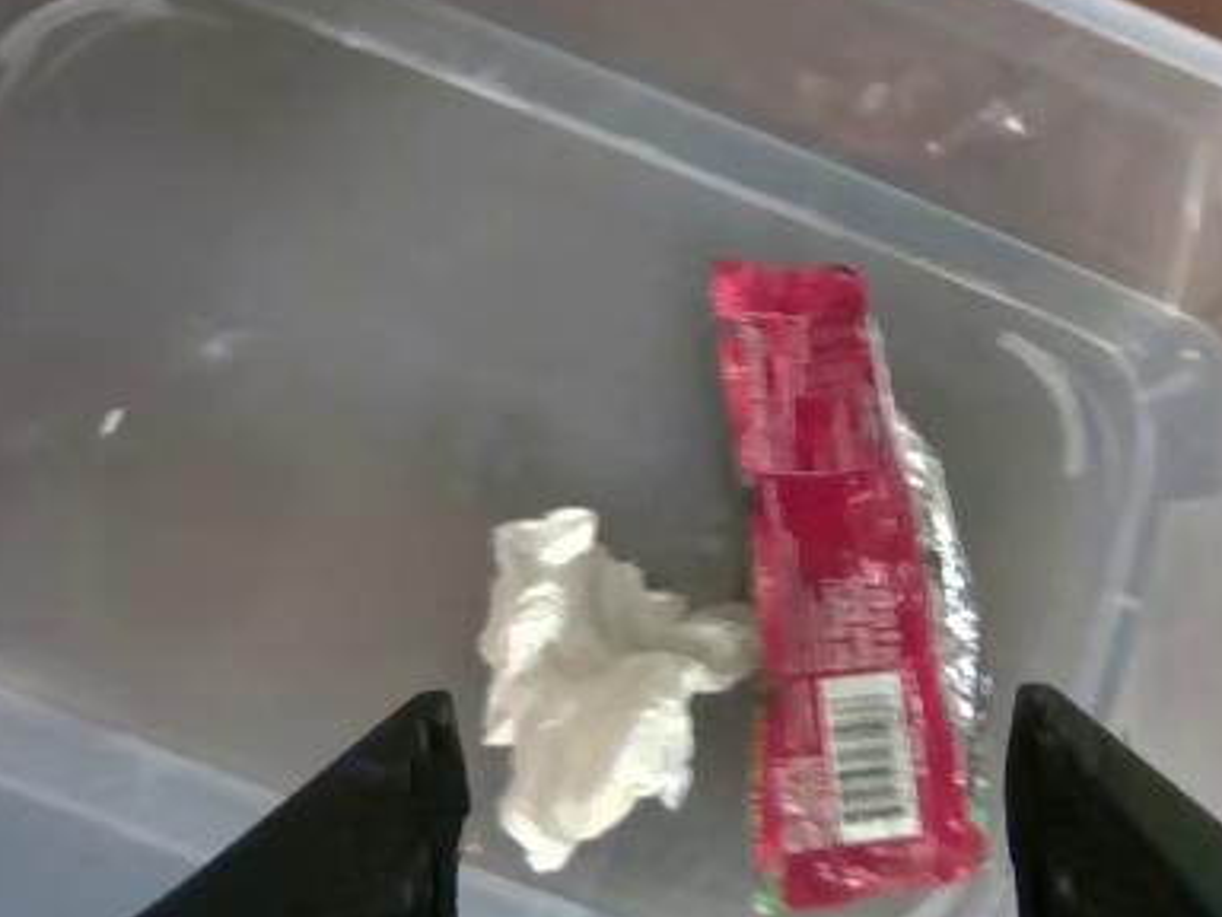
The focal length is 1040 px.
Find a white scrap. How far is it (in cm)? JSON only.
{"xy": [583, 695], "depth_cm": 18.7}
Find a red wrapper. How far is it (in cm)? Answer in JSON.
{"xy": [819, 584], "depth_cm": 21.4}
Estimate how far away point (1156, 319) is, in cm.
26.5
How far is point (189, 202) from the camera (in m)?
0.239
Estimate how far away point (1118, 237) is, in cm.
25.6
